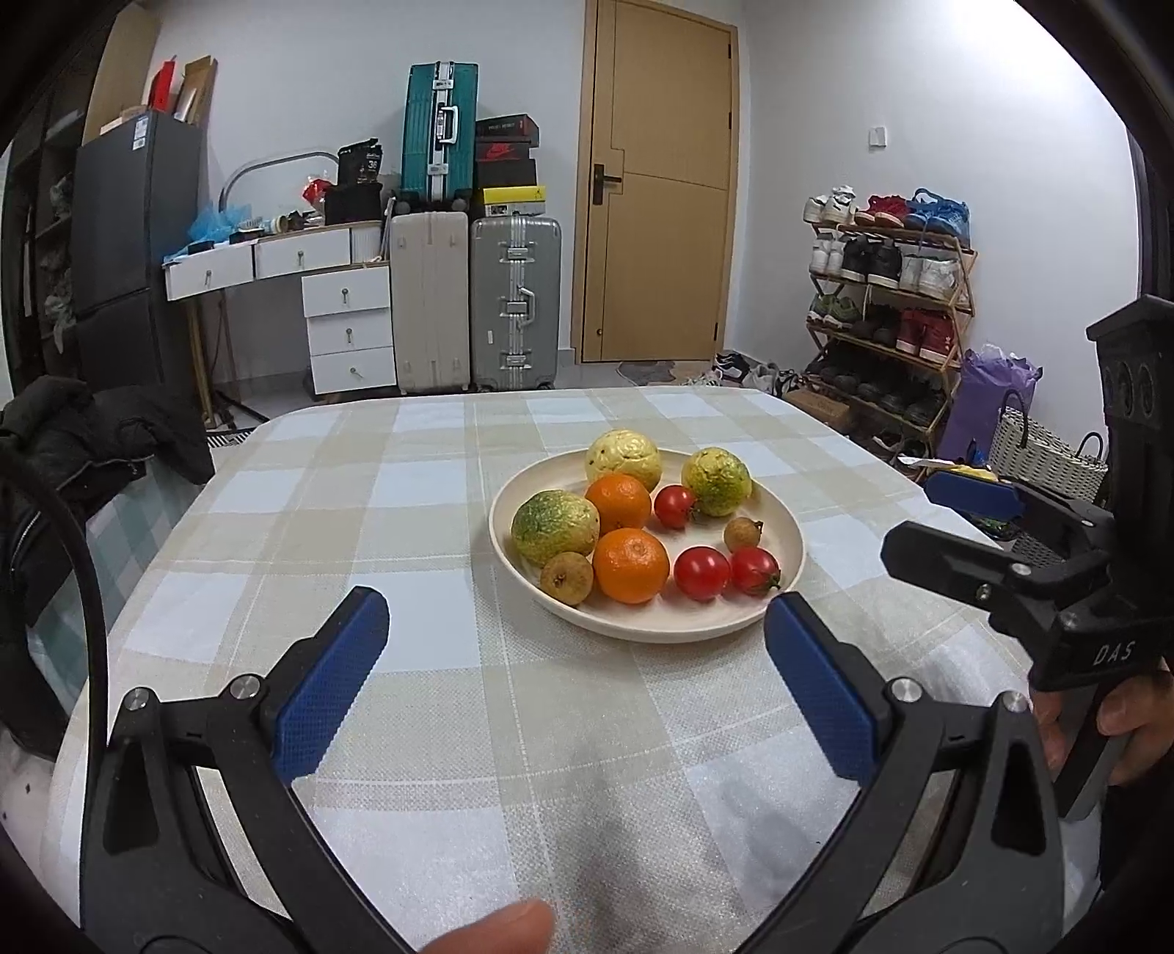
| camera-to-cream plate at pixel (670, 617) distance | 8.9 inches |
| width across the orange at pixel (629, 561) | 1.5 inches |
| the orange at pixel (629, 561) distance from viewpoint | 8.6 inches |
